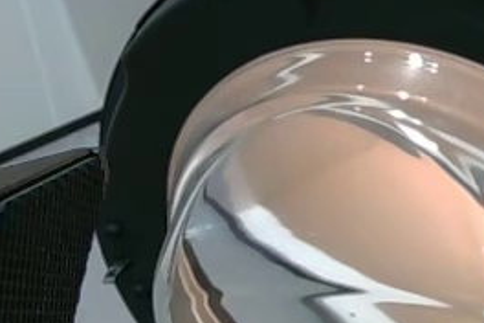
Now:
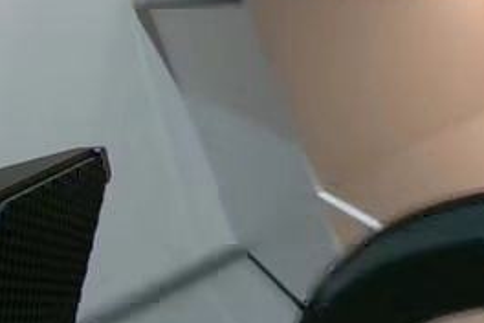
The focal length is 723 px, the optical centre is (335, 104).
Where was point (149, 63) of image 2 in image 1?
out of view
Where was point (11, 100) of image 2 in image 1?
out of view
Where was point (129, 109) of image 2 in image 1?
out of view
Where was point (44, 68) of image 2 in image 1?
out of view
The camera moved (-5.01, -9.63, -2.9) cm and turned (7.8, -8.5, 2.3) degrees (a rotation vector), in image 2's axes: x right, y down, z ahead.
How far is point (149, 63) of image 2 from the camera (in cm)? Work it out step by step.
In image 1: out of view, so can't triangulate
Depth ≈ 173.5 cm
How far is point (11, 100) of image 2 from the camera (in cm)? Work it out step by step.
In image 1: out of view, so can't triangulate
Depth ≈ 163.5 cm
